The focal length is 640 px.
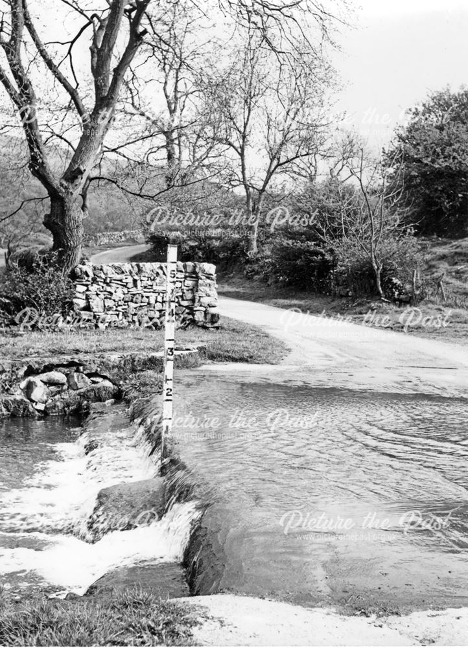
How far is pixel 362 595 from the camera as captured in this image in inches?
158

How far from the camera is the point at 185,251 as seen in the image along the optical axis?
35219mm

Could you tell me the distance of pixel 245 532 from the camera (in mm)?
4980

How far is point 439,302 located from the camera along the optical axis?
62.2 feet

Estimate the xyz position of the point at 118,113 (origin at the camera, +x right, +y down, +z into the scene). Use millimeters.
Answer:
(-3718, -6758, 20453)

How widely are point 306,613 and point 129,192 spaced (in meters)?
17.2

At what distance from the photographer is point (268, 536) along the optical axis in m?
4.92

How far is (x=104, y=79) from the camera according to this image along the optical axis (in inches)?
704

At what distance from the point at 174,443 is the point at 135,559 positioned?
7.57 ft

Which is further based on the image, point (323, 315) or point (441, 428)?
point (323, 315)

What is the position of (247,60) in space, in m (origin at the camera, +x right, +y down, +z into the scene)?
(0.61, -12.15, 29.36)

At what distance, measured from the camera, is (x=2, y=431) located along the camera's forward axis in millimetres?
9531

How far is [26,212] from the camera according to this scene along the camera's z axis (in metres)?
37.0

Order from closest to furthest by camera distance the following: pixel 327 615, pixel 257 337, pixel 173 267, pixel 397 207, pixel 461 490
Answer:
pixel 327 615, pixel 461 490, pixel 173 267, pixel 257 337, pixel 397 207

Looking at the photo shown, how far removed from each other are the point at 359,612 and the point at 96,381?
8251 mm

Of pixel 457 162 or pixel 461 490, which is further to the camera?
pixel 457 162

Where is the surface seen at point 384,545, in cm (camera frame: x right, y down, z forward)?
(113, 167, 479)

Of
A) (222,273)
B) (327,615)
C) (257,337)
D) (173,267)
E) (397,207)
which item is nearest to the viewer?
(327,615)

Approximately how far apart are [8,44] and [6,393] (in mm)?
10952

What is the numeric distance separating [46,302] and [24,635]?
1311cm

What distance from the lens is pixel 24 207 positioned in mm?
36094

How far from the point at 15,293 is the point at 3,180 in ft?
38.3

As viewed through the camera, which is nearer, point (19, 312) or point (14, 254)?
point (19, 312)
